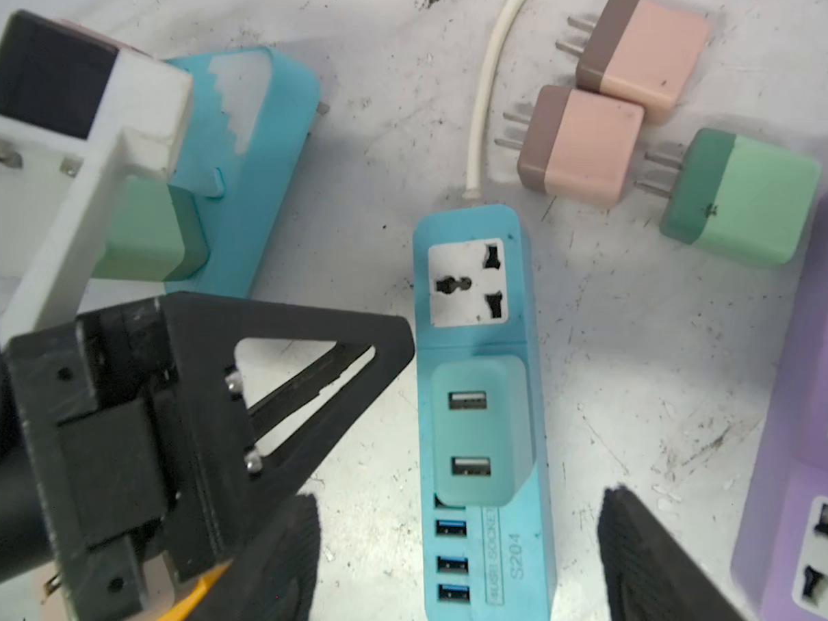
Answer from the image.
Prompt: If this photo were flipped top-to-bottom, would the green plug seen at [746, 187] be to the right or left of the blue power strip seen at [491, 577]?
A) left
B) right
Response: B)

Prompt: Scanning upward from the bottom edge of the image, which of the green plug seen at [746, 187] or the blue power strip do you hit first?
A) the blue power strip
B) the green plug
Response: A)

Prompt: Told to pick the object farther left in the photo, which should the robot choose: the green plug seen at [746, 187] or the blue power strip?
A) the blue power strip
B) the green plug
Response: A)

